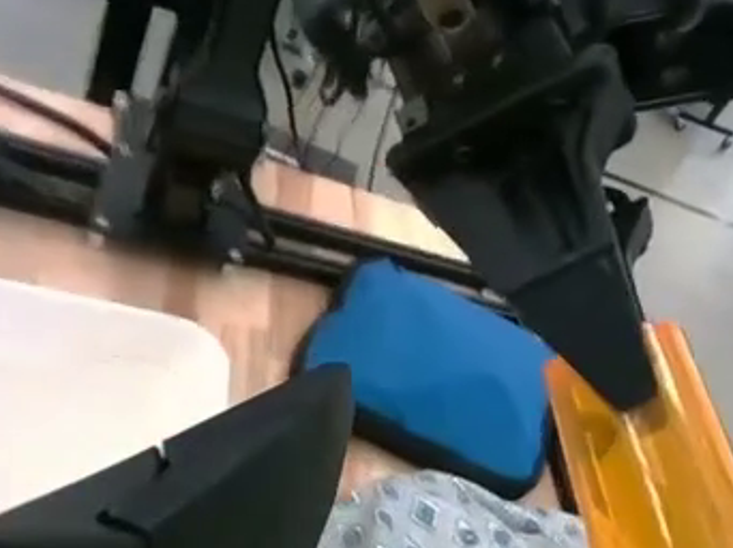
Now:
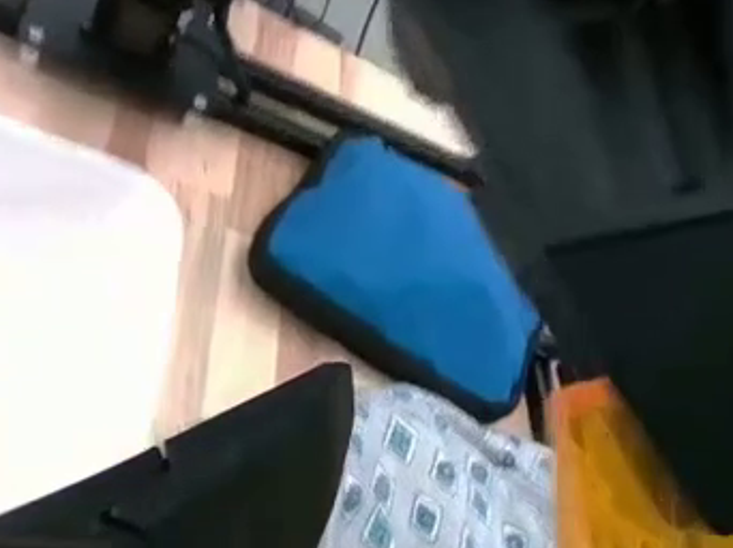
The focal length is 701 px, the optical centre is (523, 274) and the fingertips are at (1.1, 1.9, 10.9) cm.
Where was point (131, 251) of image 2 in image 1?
[189, 383]
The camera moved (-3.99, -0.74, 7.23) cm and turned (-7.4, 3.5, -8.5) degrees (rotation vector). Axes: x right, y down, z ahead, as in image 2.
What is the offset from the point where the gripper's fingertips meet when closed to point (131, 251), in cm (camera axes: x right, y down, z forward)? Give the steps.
Match in image 1: (189, 383)
Lens distortion: small, but there's too little parallax to triangulate reliably
Depth ≈ 21.7 cm
Right of the camera = (x - centre x) · depth / focal length = (131 - 523) · 21.7 / 701 = -12.1 cm
Down from the camera = (y - centre y) · depth / focal length = (251 - 274) · 21.7 / 701 = -0.7 cm
From the fingertips = (right, down, depth) - fingertips = (-12.1, -0.7, 21.7) - (1.1, 1.9, 10.9) = (-13.2, -2.6, 10.8) cm
Between the fingers? no
